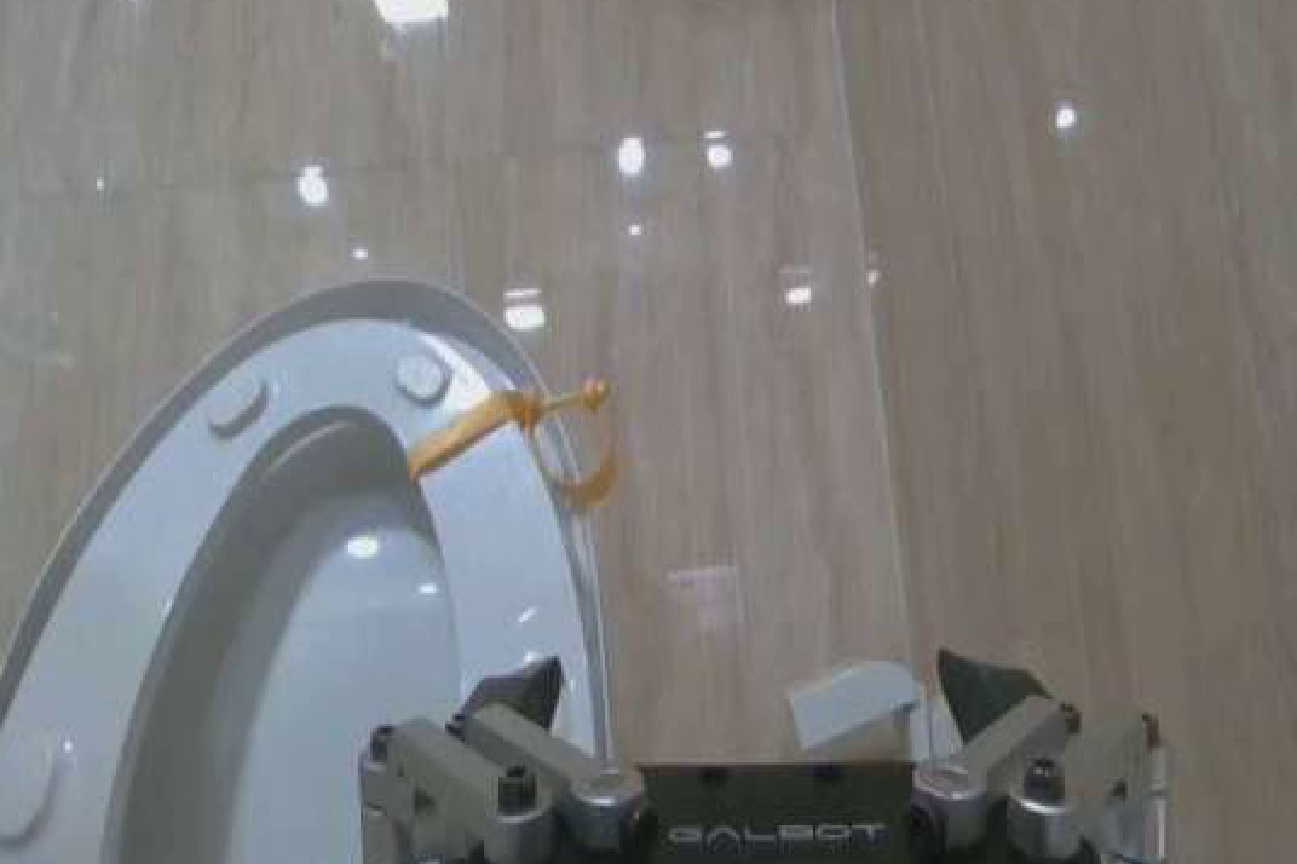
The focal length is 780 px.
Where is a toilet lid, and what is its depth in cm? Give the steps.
Pixel: (257, 596)
Edges: (13, 643), (601, 643)
Span in pixels = 601 - 13 = 588 px
Actual span ≈ 37.5 cm
Depth = focal length * actual span / span in pixels = 780 * 37.5 / 588 = 49.7 cm
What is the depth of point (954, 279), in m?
0.648
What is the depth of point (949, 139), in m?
0.644
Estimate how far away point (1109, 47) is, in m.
0.416
